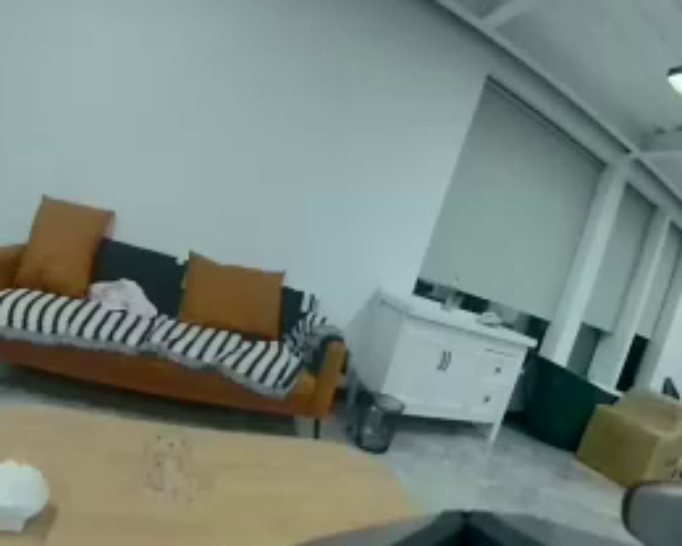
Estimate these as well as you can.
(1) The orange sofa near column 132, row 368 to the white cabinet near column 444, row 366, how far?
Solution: 162 centimeters
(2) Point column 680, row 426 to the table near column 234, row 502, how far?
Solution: 309 centimeters
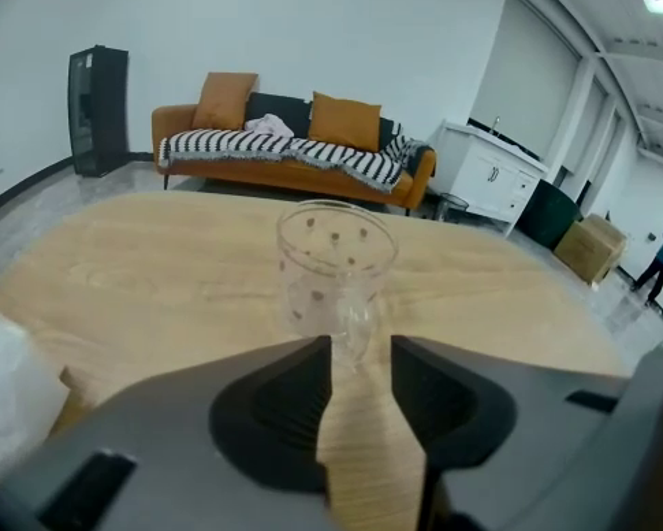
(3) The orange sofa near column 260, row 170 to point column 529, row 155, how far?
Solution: 307 centimeters
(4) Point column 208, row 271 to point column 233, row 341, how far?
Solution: 9 centimeters
